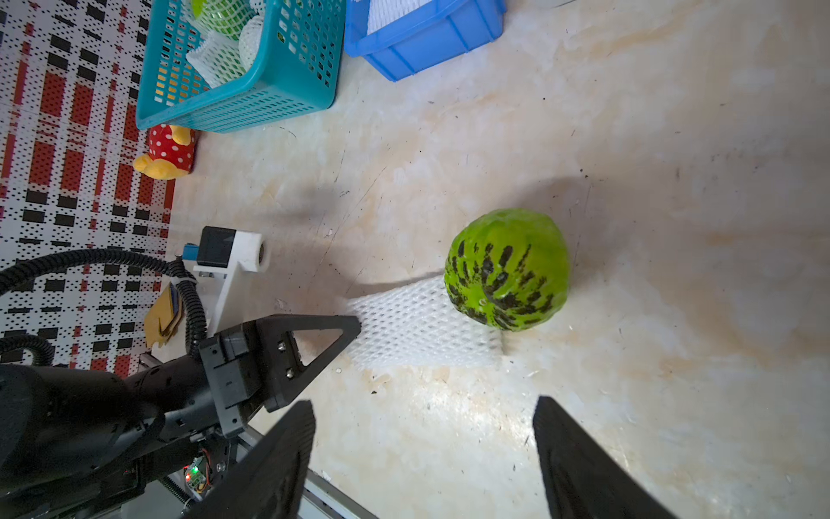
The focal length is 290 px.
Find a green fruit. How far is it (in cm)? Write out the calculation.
Position in the image: (508, 265)
Edge pixels: (445, 265), (568, 273)
Apparent span = √((568 − 445)² + (273 − 265)²) = 123 px
True span ≈ 7.0 cm
Distance from the camera = focal length × true span / apparent span = 290 × 7.0 / 123 = 16.5 cm
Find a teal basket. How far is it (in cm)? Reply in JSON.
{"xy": [286, 87], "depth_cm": 29.3}
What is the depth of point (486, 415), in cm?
22.4
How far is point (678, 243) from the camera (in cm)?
17.3
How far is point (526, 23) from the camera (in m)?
0.235
